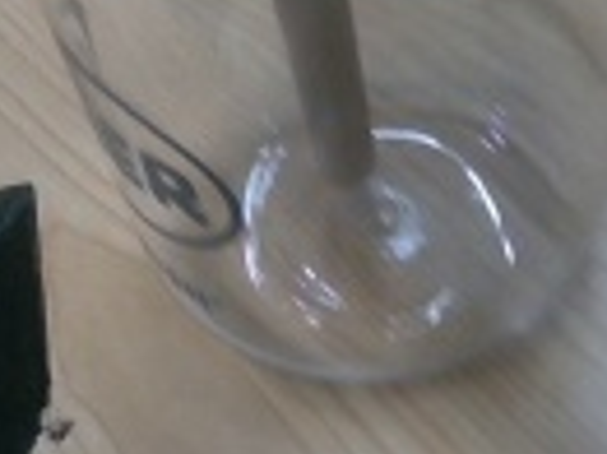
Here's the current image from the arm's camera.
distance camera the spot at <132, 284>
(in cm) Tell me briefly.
The estimated depth of the spot at <132, 284> from the camera is 16.8 centimetres.
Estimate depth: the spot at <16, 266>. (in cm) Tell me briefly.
Seen from the camera, the spot at <16, 266> lies at a depth of 8.6 centimetres.
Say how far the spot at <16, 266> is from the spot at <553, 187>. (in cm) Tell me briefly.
The distance of the spot at <16, 266> from the spot at <553, 187> is about 7.8 centimetres.
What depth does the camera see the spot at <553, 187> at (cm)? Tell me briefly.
Seen from the camera, the spot at <553, 187> lies at a depth of 13.6 centimetres.
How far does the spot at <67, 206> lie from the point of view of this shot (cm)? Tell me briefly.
Seen from the camera, the spot at <67, 206> lies at a depth of 17.9 centimetres.
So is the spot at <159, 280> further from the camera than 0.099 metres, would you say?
yes
